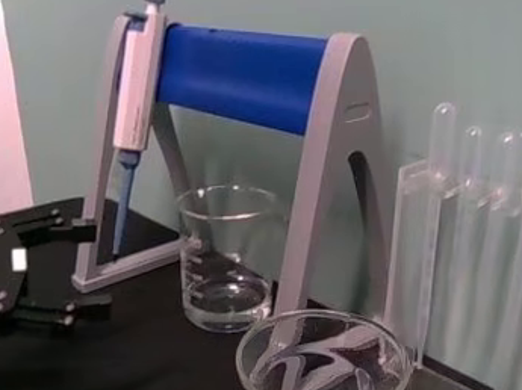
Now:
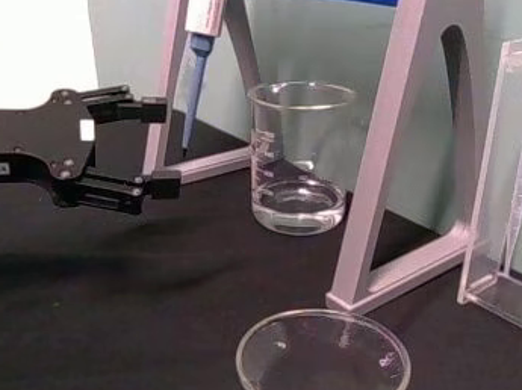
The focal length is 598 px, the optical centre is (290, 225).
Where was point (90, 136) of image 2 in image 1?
[22, 265]
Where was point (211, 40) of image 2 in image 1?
[138, 153]
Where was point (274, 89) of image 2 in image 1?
[201, 193]
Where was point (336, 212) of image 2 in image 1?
[264, 306]
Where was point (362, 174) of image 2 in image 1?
[281, 286]
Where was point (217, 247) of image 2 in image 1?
[149, 350]
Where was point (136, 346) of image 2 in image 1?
out of view
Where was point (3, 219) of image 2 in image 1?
out of view
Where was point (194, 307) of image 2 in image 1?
out of view
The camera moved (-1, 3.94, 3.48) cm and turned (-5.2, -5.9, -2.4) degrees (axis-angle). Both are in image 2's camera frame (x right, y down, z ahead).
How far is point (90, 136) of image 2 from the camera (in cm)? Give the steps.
Match in image 1: (22, 265)
Lens distortion: small
Without the rotation = (22, 265) rotated by (5.2, 5.9, 2.4) degrees = (93, 201)
Disparity in y = 201 − 136 = 65 px
Pixels from centre = 201 − 225 = -24 px
Depth = (focal length × move down − pixels from centre × move ahead) / disparity = (598 × 3.94 − (-24) × 3.48) / 65 = (2356.12 − (-83.52)) / 65 = 2439.64 / 65 = 37.5 cm
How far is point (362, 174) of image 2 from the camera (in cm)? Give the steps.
Match in image 1: (281, 286)
Lens distortion: small
Without the rotation = (281, 286) rotated by (5.2, 5.9, 2.4) degrees = (341, 232)
Disparity in y = 232 − 174 = 58 px
Pixels from centre = 232 − 225 = 7 px
Depth = (focal length × move down − pixels from centre × move ahead) / disparity = (598 × 3.94 − 7 × 3.48) / 58 = (2356.12 − 24.36) / 58 = 2331.76 / 58 = 40.2 cm
